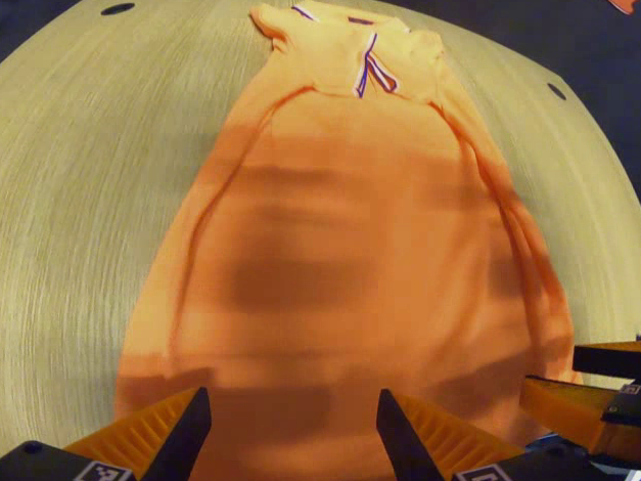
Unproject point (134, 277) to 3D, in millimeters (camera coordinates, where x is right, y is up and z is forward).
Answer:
(-119, -25, 184)

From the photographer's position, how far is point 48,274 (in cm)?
16.6

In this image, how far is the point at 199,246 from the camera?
20.1cm

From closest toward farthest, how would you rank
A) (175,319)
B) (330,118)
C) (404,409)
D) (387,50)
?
1. (404,409)
2. (175,319)
3. (330,118)
4. (387,50)

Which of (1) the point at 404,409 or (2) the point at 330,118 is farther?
(2) the point at 330,118

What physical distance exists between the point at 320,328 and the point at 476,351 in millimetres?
128

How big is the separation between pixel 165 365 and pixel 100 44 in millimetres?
434

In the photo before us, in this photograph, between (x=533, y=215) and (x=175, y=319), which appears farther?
(x=533, y=215)

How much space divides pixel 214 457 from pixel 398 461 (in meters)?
0.12

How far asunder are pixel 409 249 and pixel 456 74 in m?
0.35

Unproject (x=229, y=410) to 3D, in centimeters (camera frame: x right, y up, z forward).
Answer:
(-5.4, -11.6, 16.6)

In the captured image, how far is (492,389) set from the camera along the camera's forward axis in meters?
0.21

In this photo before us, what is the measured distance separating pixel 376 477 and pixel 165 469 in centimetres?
16.3

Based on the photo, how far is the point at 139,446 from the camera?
0.08 metres

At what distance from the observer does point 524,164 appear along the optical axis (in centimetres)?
33.4

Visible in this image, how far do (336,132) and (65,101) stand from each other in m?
0.28

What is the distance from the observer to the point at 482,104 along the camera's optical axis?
1.200ft

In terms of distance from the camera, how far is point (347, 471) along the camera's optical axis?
0.17 metres

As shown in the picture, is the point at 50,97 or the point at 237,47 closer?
the point at 50,97

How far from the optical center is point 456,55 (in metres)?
0.43

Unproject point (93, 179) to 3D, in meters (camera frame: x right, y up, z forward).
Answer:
(-0.171, 0.057, 0.202)

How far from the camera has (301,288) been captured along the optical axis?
208 millimetres

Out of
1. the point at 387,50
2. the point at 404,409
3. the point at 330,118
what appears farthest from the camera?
the point at 387,50
